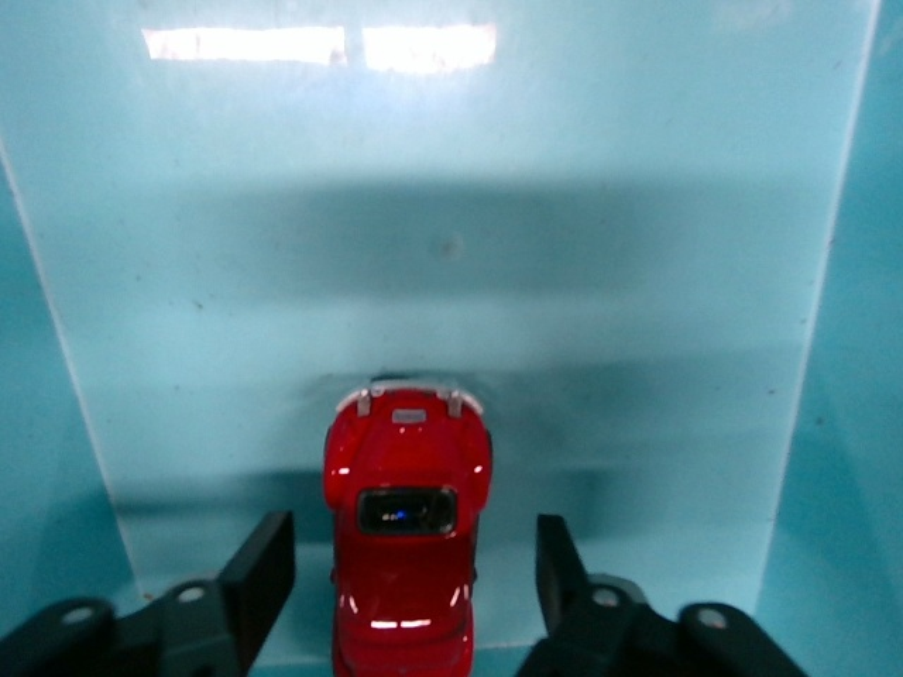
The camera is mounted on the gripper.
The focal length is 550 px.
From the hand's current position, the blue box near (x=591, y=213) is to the right.
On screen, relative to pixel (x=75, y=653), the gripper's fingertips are higher.
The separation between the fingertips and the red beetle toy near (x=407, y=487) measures 4.0 cm.
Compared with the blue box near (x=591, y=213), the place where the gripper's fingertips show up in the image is lower.
